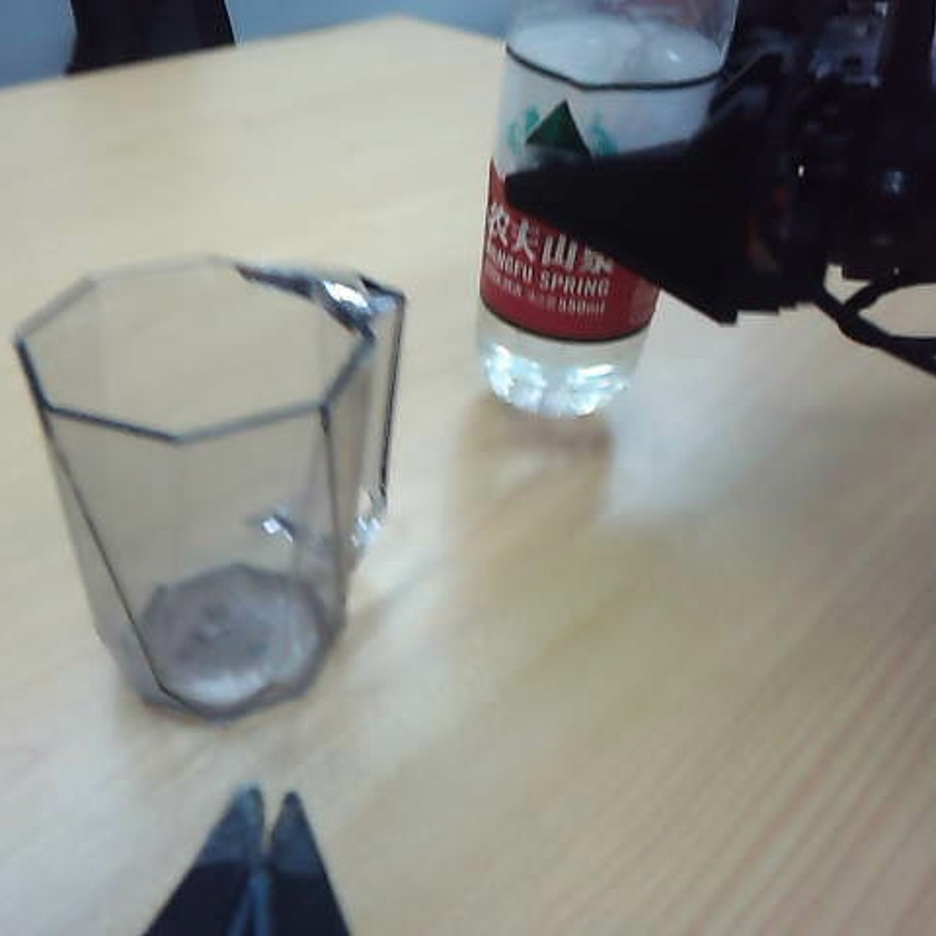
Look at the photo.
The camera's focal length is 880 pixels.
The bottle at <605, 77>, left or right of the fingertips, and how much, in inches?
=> 3.2 inches to the right
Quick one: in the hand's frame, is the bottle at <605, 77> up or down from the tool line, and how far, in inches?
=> 2.1 inches up
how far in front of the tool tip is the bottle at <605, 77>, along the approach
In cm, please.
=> 22.6 centimetres
